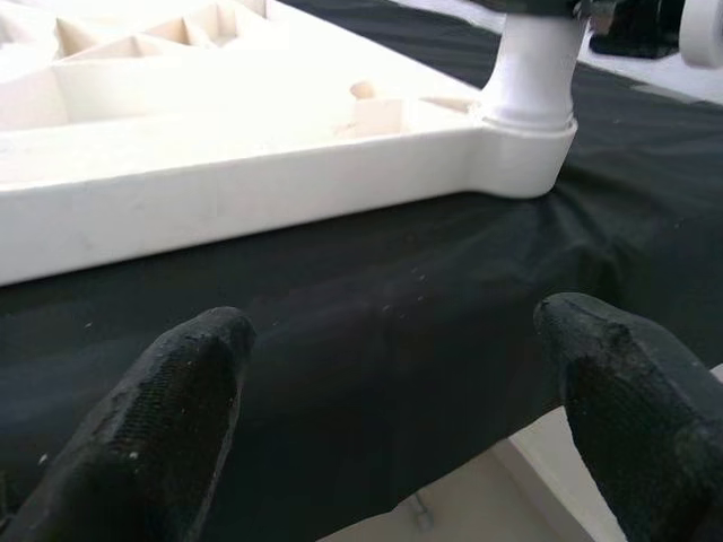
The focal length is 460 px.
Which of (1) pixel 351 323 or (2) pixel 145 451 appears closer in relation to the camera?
(2) pixel 145 451

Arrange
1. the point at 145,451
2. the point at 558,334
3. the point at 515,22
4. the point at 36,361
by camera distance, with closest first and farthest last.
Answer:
the point at 145,451
the point at 558,334
the point at 36,361
the point at 515,22

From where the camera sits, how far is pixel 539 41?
226mm

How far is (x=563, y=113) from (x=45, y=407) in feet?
0.874

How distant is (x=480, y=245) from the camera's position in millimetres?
234

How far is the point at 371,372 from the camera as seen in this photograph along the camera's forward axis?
7.21 inches

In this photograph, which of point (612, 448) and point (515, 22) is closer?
point (612, 448)

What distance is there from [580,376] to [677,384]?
0.018m

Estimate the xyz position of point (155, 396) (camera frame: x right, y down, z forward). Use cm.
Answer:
(-3.0, 1.9, 6.6)

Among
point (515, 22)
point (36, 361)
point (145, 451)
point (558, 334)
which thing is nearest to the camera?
point (145, 451)

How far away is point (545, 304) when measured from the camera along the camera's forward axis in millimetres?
97

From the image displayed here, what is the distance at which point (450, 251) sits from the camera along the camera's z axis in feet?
0.753

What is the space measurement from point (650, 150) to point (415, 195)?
0.211 meters

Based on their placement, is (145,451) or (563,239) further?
(563,239)

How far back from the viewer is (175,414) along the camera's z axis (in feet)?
0.215

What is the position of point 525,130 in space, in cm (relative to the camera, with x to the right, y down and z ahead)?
(8.6, -7.3, 24.8)

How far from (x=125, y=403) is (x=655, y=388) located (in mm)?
75

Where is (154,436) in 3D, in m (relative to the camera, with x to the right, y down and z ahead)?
(-0.029, 0.023, 0.061)

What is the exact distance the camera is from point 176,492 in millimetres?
63

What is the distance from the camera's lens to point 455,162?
0.845ft

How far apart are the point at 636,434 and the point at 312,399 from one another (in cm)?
12.3

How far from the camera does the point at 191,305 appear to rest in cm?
18.9

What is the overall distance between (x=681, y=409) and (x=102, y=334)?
0.182 meters
